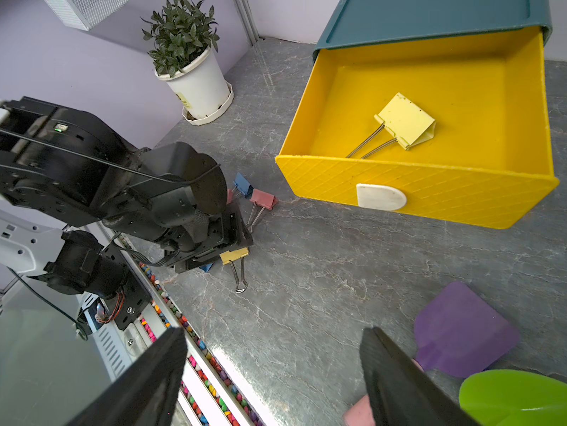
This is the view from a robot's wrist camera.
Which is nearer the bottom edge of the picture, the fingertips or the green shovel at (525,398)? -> The green shovel at (525,398) is nearer the bottom of the picture than the fingertips.
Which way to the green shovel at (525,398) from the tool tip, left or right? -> To center on the green shovel at (525,398), the arm must translate right.
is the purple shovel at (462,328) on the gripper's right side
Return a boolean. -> true
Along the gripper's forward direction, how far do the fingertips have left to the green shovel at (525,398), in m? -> Counting only the direction the gripper points, the green shovel at (525,398) is ahead of the jaw tips by 0.069 m.
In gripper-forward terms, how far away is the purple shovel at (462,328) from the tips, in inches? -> The gripper's remaining advance to be level with the purple shovel at (462,328) is 4.8 in.
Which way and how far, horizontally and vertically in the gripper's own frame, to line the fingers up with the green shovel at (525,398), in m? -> In gripper coordinates, pointing the fingers straight at the green shovel at (525,398) calls for a shift of 0.247 m right and 0.171 m down.
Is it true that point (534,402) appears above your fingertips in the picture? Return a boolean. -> False.
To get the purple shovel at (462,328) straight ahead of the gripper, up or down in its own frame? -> In the tool frame, pointing straight at the purple shovel at (462,328) requires the gripper to move down.
